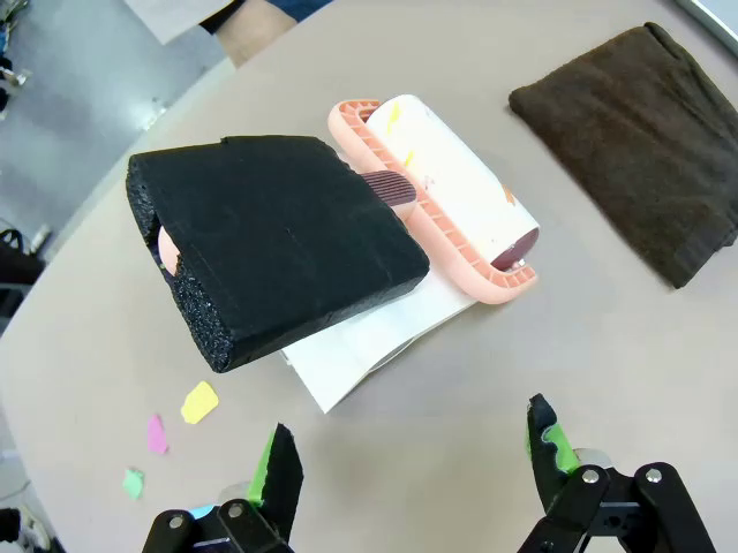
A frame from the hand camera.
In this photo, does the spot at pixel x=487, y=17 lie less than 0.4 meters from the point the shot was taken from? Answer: yep
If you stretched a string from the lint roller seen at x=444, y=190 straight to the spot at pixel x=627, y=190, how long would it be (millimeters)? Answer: Looks like 125 millimeters.
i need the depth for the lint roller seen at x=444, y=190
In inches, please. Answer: 7.8 inches from the camera.
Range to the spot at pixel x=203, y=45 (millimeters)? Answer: Depth: 1141 millimeters.
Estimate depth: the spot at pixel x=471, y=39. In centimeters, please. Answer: About 27.1 centimeters.
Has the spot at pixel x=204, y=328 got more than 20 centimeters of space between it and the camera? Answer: nope
